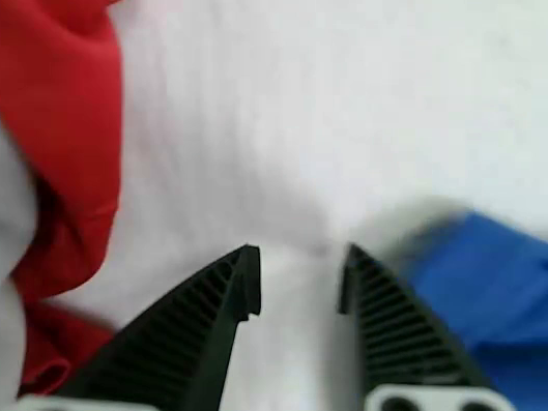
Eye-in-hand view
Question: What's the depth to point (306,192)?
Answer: 127 mm

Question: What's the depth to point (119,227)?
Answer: 134 mm

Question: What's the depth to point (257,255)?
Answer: 127 mm

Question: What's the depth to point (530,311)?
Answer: 130 mm

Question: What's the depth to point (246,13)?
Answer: 113 mm

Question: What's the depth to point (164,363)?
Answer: 89 mm

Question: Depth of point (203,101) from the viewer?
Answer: 120 mm

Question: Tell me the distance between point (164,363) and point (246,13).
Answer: 81 mm

